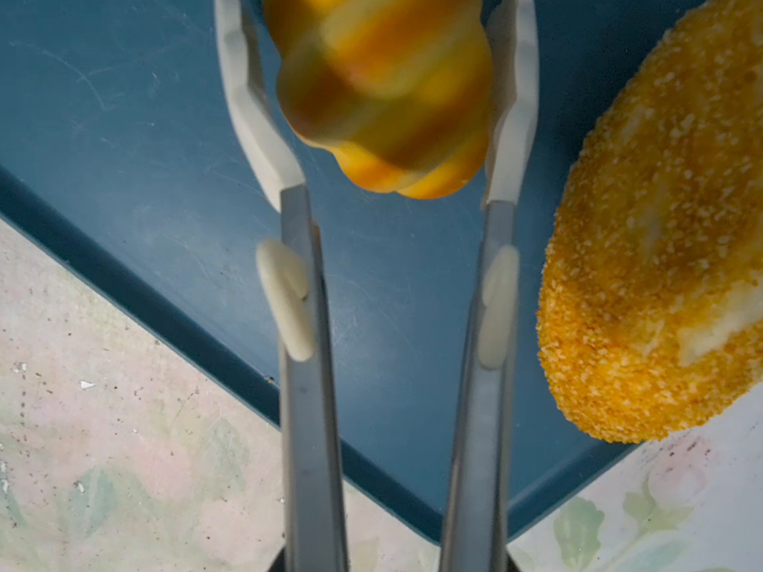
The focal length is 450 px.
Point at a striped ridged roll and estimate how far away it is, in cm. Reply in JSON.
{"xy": [379, 55], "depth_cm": 11.2}
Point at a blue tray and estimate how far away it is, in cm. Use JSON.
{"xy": [17, 71], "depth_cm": 16.5}
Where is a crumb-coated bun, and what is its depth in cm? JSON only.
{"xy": [729, 186], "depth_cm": 12.1}
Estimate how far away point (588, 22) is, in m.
0.157
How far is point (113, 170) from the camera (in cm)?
17.7
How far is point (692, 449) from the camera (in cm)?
23.0
